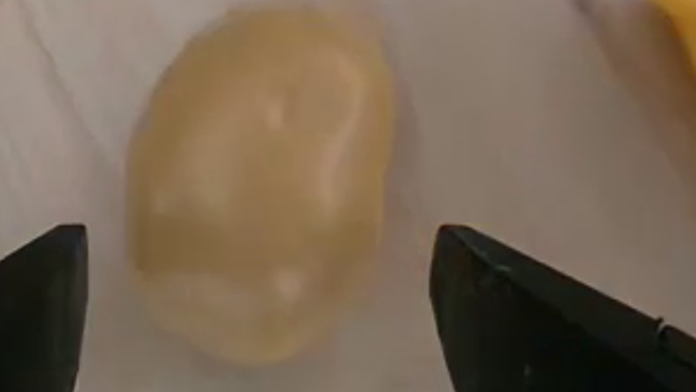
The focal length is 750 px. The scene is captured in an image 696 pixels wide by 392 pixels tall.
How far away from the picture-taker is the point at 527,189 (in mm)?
150

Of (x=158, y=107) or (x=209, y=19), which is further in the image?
(x=209, y=19)

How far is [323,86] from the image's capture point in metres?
0.109

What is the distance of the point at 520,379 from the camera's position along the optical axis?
0.089 metres

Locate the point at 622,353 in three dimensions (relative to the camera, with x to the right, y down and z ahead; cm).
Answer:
(2.4, 1.4, 7.5)

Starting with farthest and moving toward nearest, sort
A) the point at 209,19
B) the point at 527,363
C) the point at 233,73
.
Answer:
the point at 209,19
the point at 233,73
the point at 527,363

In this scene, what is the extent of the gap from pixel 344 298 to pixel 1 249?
2.77 inches

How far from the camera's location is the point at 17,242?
0.140 m

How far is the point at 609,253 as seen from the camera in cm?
15.1

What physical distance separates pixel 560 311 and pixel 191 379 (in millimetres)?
82

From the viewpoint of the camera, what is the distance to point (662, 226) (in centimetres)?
15.2

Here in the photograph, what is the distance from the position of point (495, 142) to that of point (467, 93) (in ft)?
0.034

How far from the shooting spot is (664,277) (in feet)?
0.498

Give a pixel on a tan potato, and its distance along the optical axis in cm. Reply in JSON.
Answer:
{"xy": [258, 177], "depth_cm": 10.7}

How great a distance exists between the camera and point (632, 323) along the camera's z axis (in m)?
0.082

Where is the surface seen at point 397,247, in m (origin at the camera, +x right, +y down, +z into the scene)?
(0.008, 0.009, 0.147)

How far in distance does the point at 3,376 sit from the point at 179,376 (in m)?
0.078

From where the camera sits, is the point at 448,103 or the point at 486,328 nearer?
the point at 486,328
